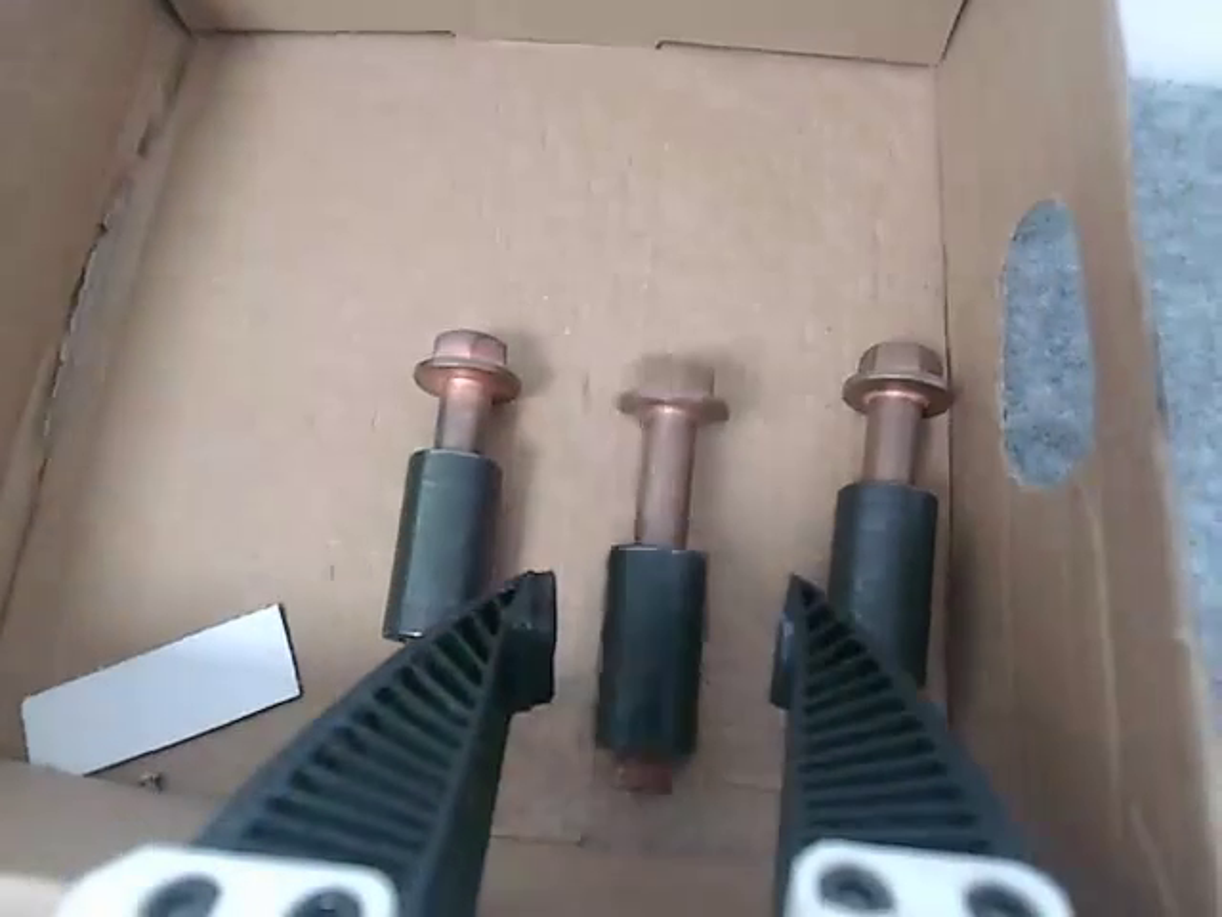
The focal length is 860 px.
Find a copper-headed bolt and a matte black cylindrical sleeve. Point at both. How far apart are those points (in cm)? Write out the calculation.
Copper-headed bolt: at (898, 386), depth ≈ 16.1 cm
Matte black cylindrical sleeve: at (884, 539), depth ≈ 15.1 cm
Gap across the image ≈ 2.8 cm
Depth gap = 16.1 − 15.1 = 1.0 cm
Distance = √(gap across the image² + depth gap²) = √(2.8² + 1.0²) = 3.0 cm
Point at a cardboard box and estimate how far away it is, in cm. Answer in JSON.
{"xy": [252, 214], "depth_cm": 18.9}
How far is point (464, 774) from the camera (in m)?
0.092
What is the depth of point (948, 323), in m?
0.179
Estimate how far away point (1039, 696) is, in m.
0.128
